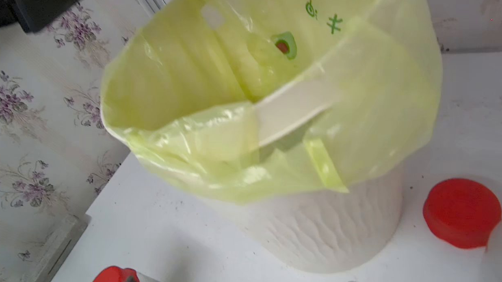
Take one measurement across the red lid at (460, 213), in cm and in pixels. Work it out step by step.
Actual span ≈ 7.2 cm
Opposite edges: (446, 242), (477, 182)
Span in pixels = √((477 - 446)² + (242 - 182)²) = 68 px
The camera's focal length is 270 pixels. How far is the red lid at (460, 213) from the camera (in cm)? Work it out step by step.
Depth = focal length · actual span / span in pixels = 270 · 7.2 / 68 = 28.6 cm
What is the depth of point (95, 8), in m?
0.711
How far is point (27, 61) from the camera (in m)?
0.624
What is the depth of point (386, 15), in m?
0.134
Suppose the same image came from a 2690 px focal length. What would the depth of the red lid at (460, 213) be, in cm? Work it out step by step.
Depth = focal length · actual span / span in pixels = 2690 · 7.2 / 68 = 284.8 cm
